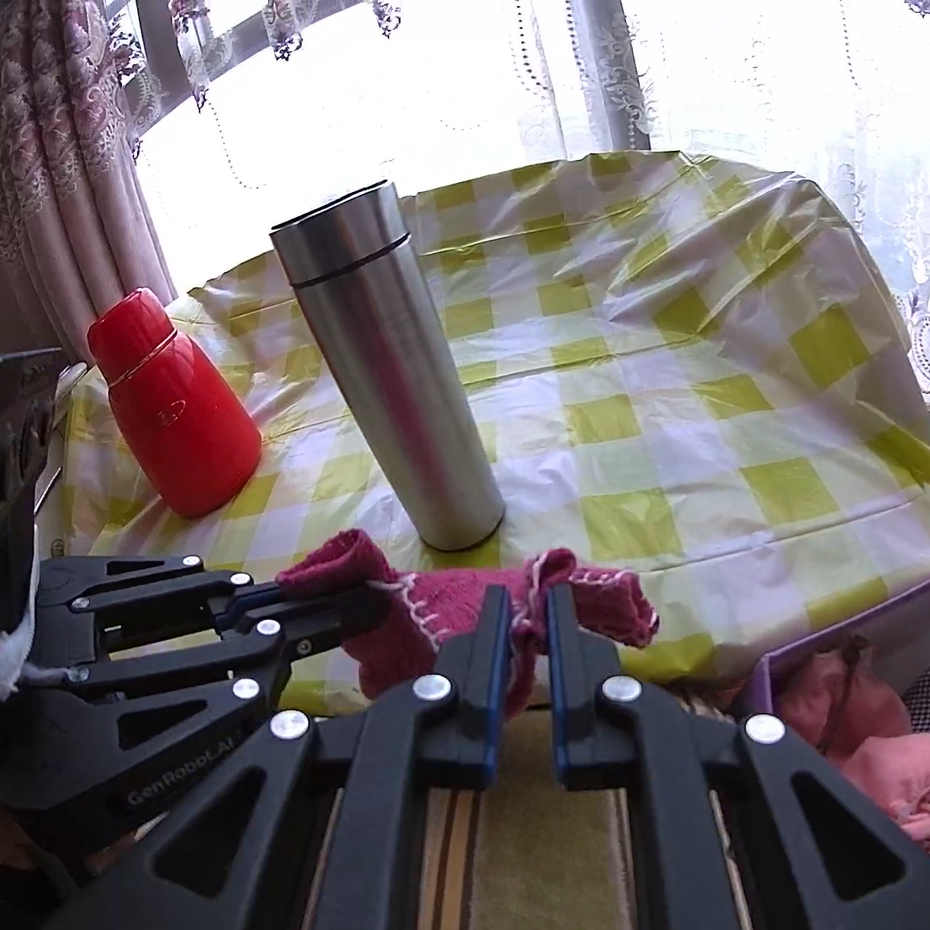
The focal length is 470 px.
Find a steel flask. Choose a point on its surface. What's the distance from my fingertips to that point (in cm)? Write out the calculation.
Where the fingertips would meet: at (533, 607), depth ≈ 12.9 cm
Steel flask: at (394, 366), depth ≈ 22.1 cm
Forward = object depth - fingertip depth = 22.1 - 12.9 = 9.2 cm
Right of the fingertips ≈ -6.8 cm
Down from the fingertips ≈ -9.1 cm
Distance = √(forward² + right² + down²) = √(9.2² + (-6.8)² + (-9.1)²) = 14.6 cm
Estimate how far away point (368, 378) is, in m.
0.224
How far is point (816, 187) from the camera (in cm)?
31.6
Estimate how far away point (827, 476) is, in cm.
29.2
